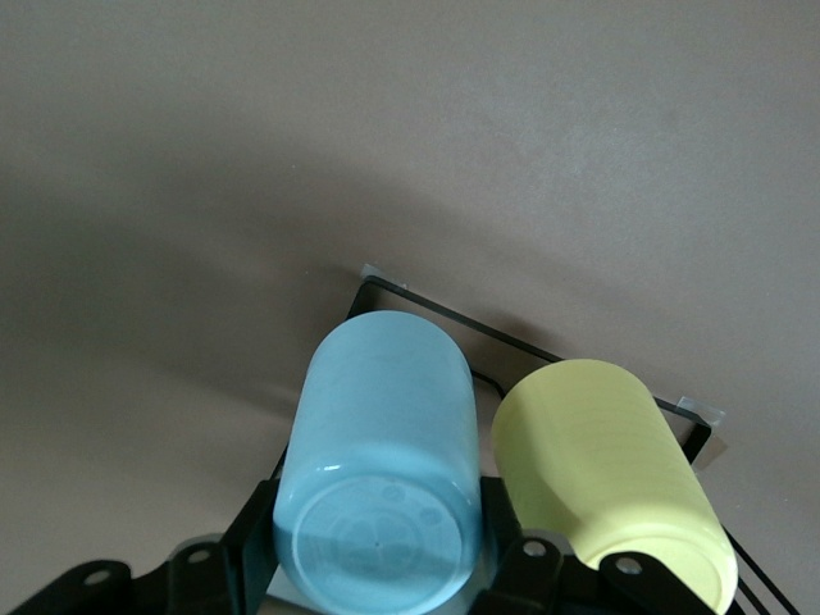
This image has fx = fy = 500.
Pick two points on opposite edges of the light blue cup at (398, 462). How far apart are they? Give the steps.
Real span: about 5.5 cm
Endpoints: (285, 462), (478, 462)
Apparent span = 478 - 285 = 193 px
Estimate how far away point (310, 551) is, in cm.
12.8
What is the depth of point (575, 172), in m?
0.268
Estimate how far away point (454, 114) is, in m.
0.260
